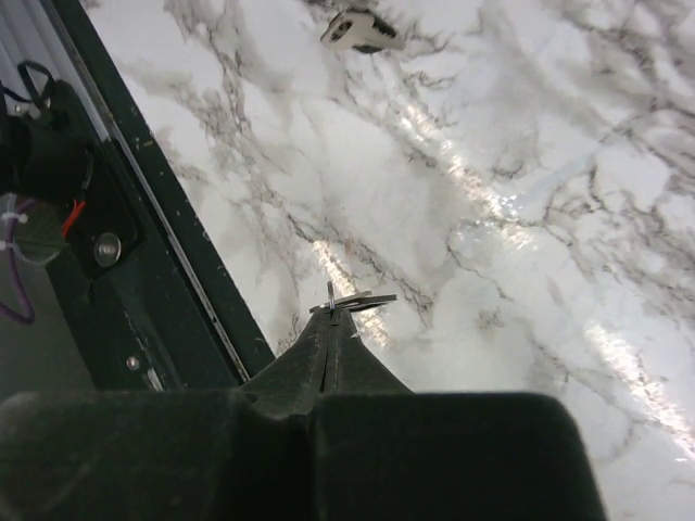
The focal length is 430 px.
- the spot at pixel (282, 338) depth: 31 cm
- the spot at pixel (532, 312) depth: 26 cm
- the spot at pixel (662, 56) depth: 25 cm
- the spot at pixel (405, 170) depth: 29 cm
- the spot at pixel (215, 291) depth: 34 cm
- the spot at pixel (455, 281) depth: 28 cm
- the spot at pixel (146, 172) depth value: 38 cm
